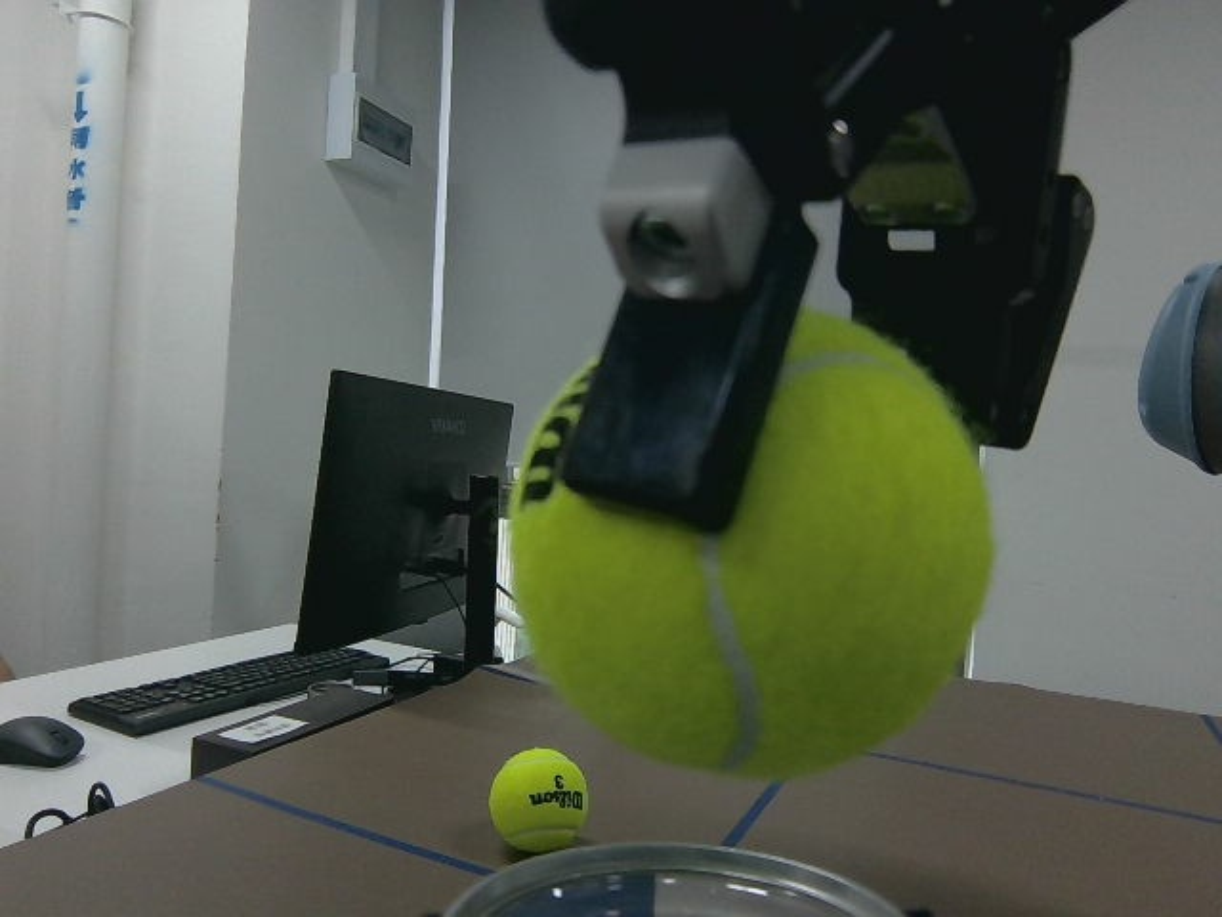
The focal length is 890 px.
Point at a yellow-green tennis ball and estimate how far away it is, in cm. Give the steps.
Position in the image: (766, 648)
Edges: (526, 617), (986, 495)
Span in pixels = √((986 - 526)² + (617 - 495)²) = 476 px
Actual span ≈ 6.4 cm
Depth = focal length · actual span / span in pixels = 890 · 6.4 / 476 = 12.0 cm
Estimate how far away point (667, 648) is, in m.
0.111
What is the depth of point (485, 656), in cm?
118.3
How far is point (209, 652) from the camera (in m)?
1.459
